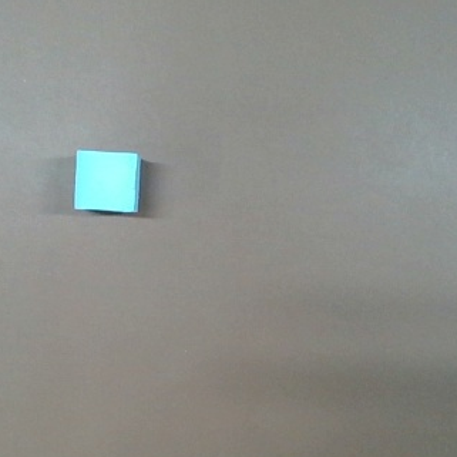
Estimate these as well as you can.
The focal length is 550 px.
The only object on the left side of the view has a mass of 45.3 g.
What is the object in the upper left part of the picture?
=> A light blue cube
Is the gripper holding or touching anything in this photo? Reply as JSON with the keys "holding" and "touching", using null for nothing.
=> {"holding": null, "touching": null}
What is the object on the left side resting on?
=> A plain brownish-grey surface
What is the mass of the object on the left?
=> The object on the left has a mass of 45.3 g.
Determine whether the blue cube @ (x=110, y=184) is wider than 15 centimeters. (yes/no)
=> no
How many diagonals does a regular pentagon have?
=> A regular pentagon has five diagonals.
